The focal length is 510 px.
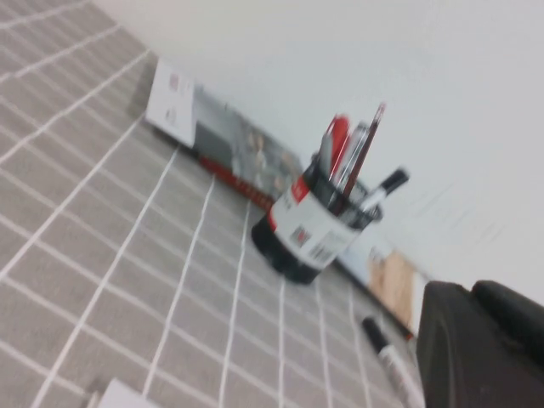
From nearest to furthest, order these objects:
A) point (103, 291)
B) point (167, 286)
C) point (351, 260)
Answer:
point (103, 291), point (167, 286), point (351, 260)

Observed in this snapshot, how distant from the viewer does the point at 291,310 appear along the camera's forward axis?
18.14 inches

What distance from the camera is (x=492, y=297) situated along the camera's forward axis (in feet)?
0.341

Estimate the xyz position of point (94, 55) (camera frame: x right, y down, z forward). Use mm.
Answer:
(-196, -177, 592)

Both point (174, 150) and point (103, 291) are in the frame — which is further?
point (174, 150)

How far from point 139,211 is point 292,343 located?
0.165 m

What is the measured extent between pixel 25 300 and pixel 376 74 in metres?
0.588

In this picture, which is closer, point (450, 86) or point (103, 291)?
point (103, 291)

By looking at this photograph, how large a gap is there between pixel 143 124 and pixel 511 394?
0.511 m

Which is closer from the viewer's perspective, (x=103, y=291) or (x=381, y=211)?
(x=103, y=291)

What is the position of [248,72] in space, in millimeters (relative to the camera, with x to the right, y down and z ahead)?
(-26, -199, 743)

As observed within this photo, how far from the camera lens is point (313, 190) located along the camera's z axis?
0.479 metres

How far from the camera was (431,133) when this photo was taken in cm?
76.4

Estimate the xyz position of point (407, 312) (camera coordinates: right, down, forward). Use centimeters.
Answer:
(16.4, 11.8, 60.2)

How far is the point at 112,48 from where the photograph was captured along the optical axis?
64.6cm

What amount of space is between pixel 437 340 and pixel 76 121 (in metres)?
0.414

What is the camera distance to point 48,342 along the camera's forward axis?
0.267 metres

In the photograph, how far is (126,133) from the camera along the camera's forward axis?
1.644ft

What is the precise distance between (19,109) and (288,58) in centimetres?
41.6

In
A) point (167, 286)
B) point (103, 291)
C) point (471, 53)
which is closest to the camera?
point (103, 291)

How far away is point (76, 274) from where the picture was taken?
0.316 meters

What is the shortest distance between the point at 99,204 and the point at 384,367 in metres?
0.309

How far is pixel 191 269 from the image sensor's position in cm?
40.3
